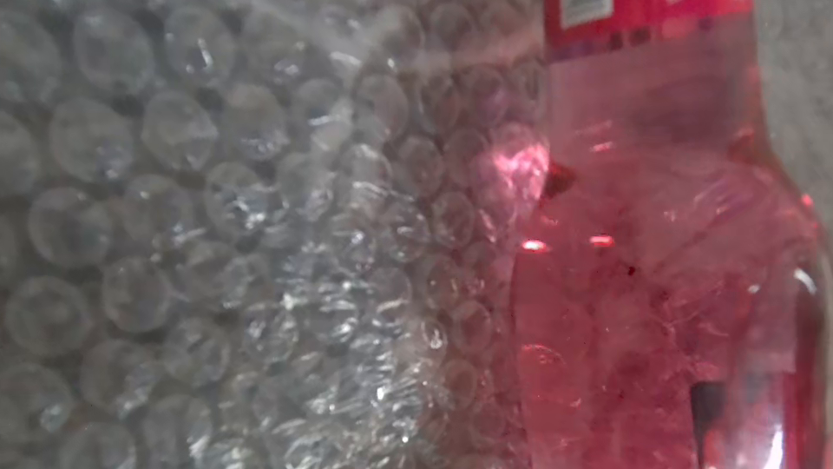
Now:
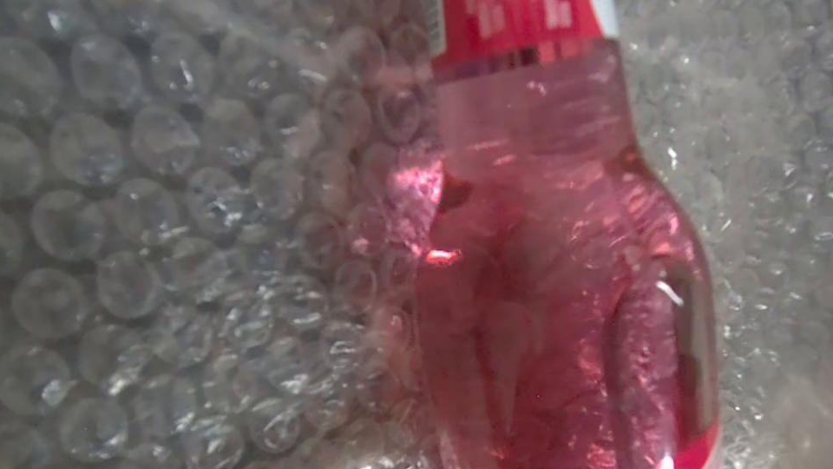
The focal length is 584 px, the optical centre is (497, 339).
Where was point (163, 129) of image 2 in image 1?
[178, 118]
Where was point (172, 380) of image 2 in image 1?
[185, 401]
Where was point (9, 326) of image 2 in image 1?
[2, 342]
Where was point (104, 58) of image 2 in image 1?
[112, 35]
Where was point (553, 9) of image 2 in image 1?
moved
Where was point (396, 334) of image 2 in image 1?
[431, 348]
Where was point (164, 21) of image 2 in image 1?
out of view
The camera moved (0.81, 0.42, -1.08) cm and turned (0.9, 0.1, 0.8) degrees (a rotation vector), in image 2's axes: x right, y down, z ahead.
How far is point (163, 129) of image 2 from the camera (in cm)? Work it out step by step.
Same point in image 1: (178, 118)
Lens distortion: small, but non-square pixels can throw off triangulation
Depth by eye ≈ 9.3 cm
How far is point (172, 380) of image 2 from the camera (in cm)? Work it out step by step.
Same point in image 1: (185, 401)
Lens distortion: small
With the camera's turn undone = (185, 401) rotated by (-0.9, -0.1, -0.8) degrees = (184, 415)
Shift in y = 415 − 380 = 35 px
Pixels from centre = 415 − 339 = 76 px
Depth = (focal length × move down − pixels from centre × move ahead) ÷ shift = (584 × 0.42 − 76 × (-1.08)) ÷ 35 = (245.28 − (-82.08)) ÷ 35 = 327.36 ÷ 35 = 9.4 cm
